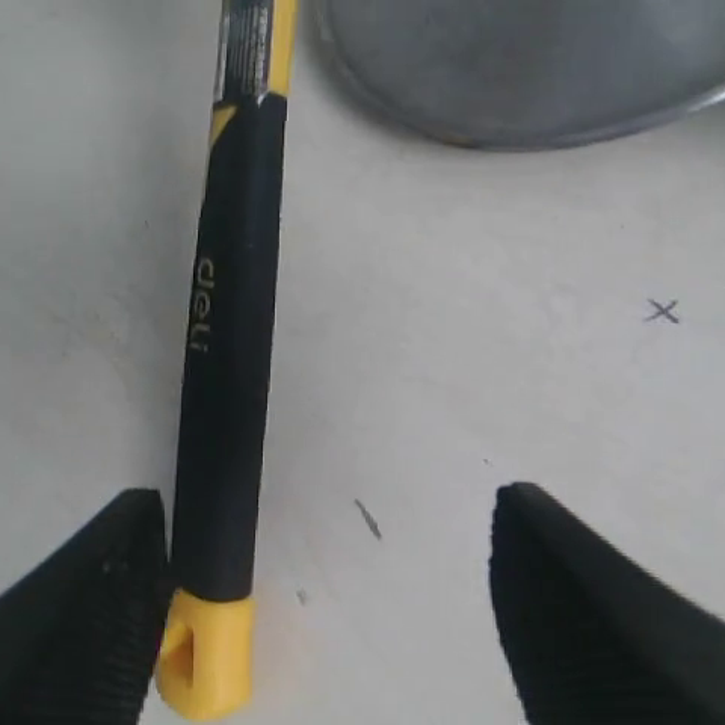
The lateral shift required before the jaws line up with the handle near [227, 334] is 0.028 metres to the left.
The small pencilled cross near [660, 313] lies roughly 0.137 metres from the fingertips.
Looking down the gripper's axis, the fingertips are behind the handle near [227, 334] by 0.098 metres.
